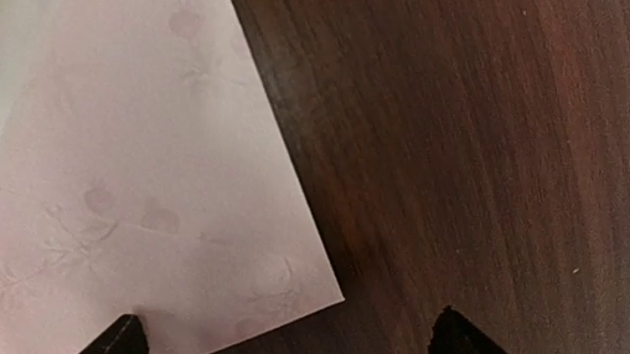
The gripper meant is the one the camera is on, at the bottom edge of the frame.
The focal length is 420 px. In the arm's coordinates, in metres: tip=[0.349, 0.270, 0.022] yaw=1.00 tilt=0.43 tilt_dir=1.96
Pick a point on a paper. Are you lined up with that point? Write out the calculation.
Paper: at (143, 193)
Going straight down, the gripper lands at: (278, 318)
Offset right in the picture ≈ -0.031 m
Offset up in the picture ≈ 0.037 m
Picture right, in the arm's axes = (cos(yaw), sin(yaw)) = (cos(1.00), sin(1.00)) = (0.540, 0.841)
Picture up, in the arm's axes = (-sin(yaw), cos(yaw)) = (-0.841, 0.540)
Move = offset right × picture right + offset up × picture up = -0.031 × (0.540, 0.841) + 0.037 × (-0.841, 0.540) = (-0.048, -0.006) m
Goal = tip + move = (0.349, 0.270) + (-0.048, -0.006) = (0.301, 0.264) m
Distance to move = √((-0.048)² + (-0.006)²) = 0.048 m
Lined up (within 0.02 m)? 0.048 ≥ 0.02, so no
